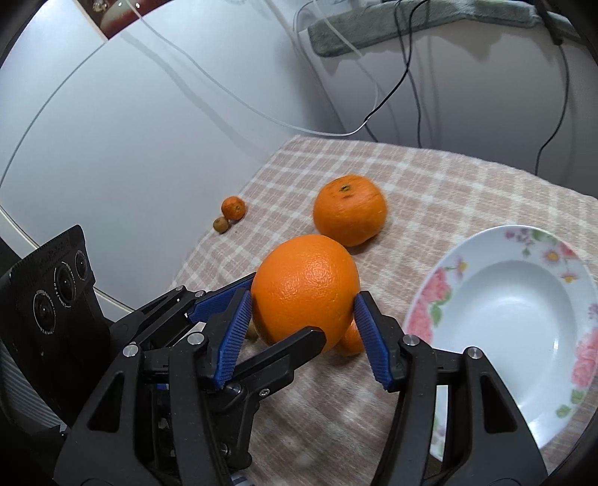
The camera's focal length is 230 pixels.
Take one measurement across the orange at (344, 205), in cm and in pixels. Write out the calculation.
Real span ~ 7.0 cm
Opposite edges: (319, 193), (383, 225)
Span in the image = sqrt((383 - 319)**2 + (225 - 193)**2) = 72 px
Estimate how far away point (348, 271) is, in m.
0.126
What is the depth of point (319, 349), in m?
0.101
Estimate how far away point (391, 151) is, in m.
0.283
